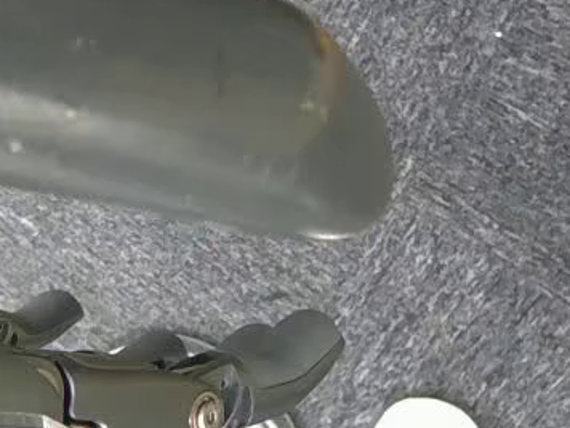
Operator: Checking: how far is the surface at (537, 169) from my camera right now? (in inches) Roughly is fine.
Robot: about 30 inches
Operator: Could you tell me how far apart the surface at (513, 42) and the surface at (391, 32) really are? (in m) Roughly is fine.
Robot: about 0.12 metres
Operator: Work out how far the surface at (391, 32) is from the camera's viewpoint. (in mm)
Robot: about 752 millimetres
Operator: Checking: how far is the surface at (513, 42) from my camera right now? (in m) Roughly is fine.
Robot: about 0.72 metres
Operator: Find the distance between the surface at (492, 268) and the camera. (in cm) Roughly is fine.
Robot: about 80 centimetres
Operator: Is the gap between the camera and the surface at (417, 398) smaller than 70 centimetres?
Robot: no
